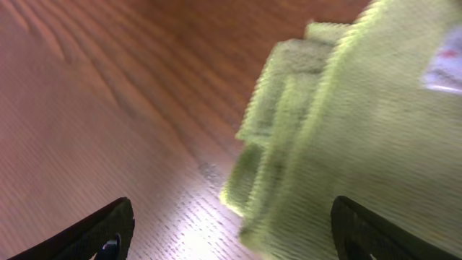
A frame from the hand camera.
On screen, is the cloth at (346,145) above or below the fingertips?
above

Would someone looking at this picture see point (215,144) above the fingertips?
yes

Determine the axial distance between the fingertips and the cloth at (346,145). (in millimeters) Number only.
38

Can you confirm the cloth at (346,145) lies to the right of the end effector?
yes

